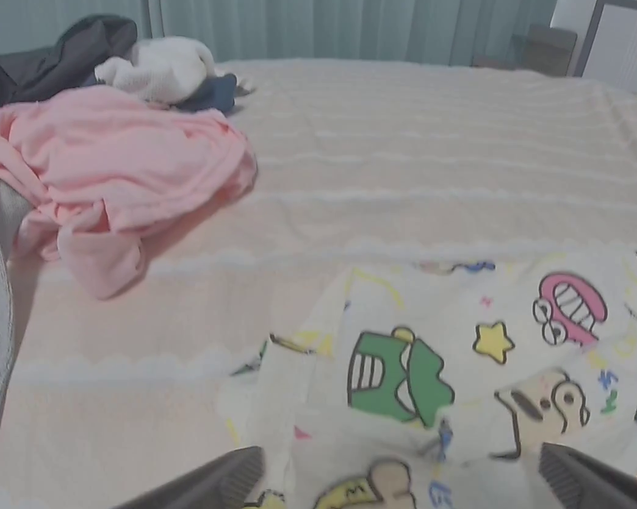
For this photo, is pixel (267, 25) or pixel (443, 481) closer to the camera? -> Pixel (443, 481)
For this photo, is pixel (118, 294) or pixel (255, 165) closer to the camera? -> Pixel (118, 294)
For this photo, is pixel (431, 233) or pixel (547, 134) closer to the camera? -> Pixel (431, 233)
